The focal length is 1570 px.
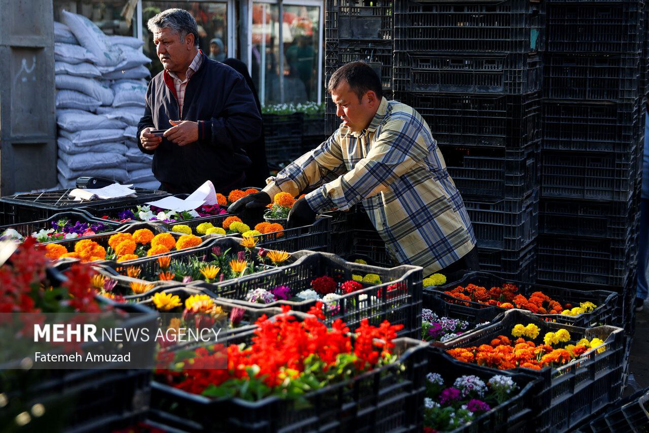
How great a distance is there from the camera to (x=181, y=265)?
6340 millimetres

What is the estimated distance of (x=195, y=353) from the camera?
13.8 feet

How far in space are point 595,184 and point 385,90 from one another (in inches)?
61.0

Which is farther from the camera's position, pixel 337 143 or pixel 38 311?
pixel 337 143

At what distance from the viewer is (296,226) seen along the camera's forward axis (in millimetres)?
7992

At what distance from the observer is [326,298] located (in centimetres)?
558

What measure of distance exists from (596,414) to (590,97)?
13.4 feet

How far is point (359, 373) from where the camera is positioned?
13.9 feet

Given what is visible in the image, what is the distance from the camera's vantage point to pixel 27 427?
10.3 ft

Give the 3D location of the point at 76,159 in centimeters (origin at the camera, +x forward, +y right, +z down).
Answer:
(1496, -235, -54)

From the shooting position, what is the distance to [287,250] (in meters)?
7.71

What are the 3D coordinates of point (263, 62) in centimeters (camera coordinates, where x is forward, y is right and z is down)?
(2212, -85, -216)

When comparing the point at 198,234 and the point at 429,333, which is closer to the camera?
the point at 429,333

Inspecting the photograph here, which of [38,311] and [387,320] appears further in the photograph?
[387,320]

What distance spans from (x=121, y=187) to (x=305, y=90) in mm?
14427

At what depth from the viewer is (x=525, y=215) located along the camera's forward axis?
9375mm

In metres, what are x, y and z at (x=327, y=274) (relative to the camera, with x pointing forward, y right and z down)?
(6.71, 0.01, 0.25)

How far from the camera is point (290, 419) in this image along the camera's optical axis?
3.82 metres

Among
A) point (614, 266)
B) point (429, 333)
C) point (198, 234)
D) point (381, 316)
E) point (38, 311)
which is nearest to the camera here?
point (38, 311)

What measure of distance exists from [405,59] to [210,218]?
67.2 inches

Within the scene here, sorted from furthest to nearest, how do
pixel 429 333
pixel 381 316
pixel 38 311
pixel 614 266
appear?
pixel 614 266 → pixel 429 333 → pixel 381 316 → pixel 38 311

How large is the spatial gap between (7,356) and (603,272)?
7.15m

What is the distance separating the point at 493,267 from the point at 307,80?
15.1 m
